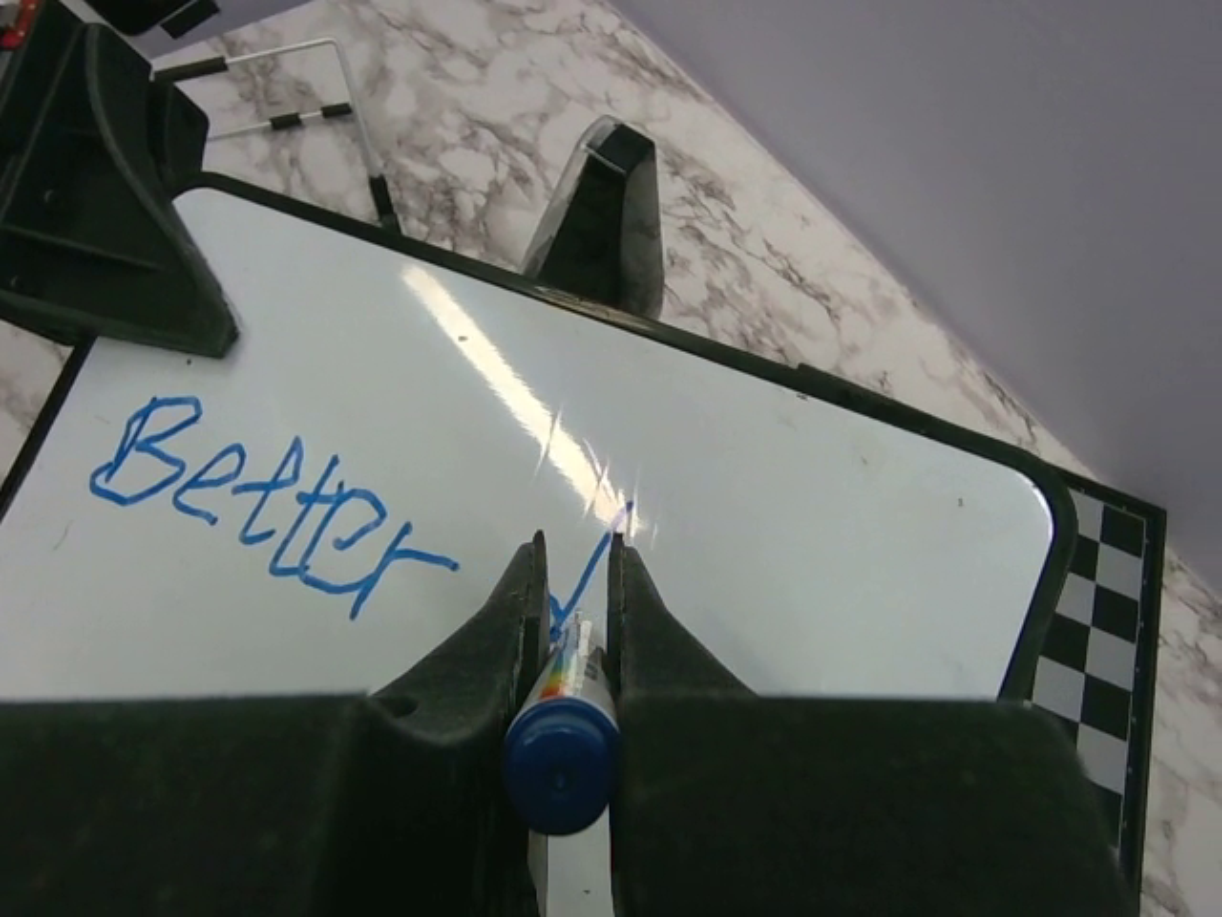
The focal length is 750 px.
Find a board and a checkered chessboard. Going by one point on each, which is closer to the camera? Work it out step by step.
Board: at (287, 514), depth ≈ 21.1 cm
Checkered chessboard: at (1096, 658), depth ≈ 53.9 cm
Comparison: 21.1 < 53.9
Answer: board
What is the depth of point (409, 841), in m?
0.043
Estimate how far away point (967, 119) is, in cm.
55.7
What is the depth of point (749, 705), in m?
0.034
